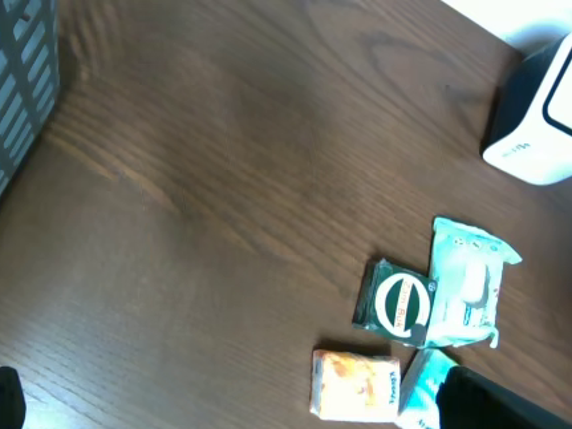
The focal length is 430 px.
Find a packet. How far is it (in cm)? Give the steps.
Location: (470, 254)
Endpoints: (468, 343), (478, 228)
Size in the image = sqrt((478 - 468)^2 + (343 - 228)^2) = 115 px
Physical size ≈ 11.3 cm
Depth = focal length * physical size / size in the image = 430 * 11.3 / 115 = 42.3 cm
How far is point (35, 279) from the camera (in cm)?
33.8
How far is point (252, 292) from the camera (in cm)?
37.6
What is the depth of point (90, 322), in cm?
34.3
